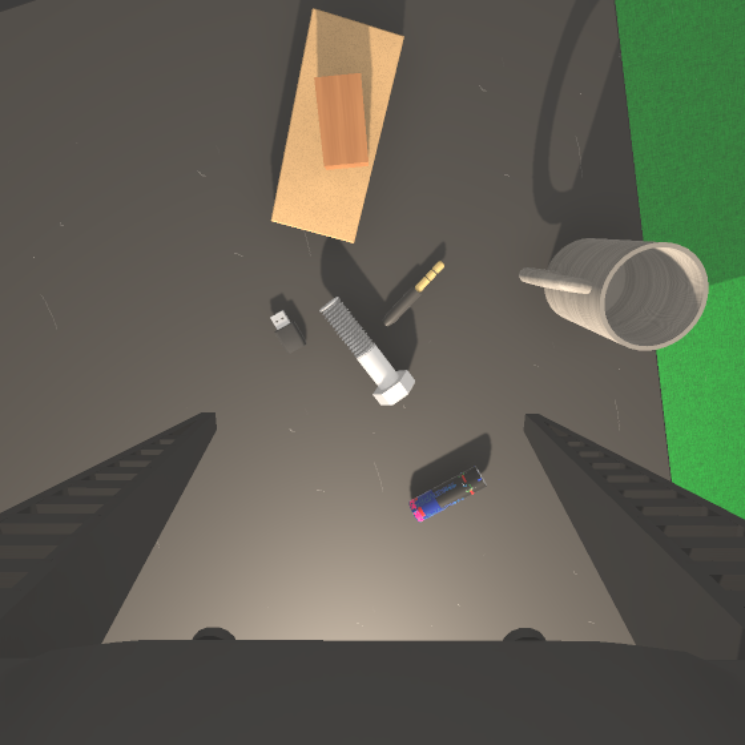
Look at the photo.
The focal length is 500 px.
The approach depth from the fingertips to the box at (302, 169) is about 25.2 centimetres.
The approach depth from the fingertips to point (375, 456) is about 26.5 centimetres.
The approach depth from the fingertips to the block at (342, 121) is about 22.8 centimetres.
The approach depth from the fingertips to the bolt at (369, 355) is about 24.3 centimetres.
The approach depth from the fingertips to the battery at (447, 494) is about 24.5 centimetres.
The approach depth from the fingertips to the plug at (411, 296) is about 26.1 centimetres.
The sideways correction needed to align the end effector with the battery at (447, 494) is 6.8 centimetres right.
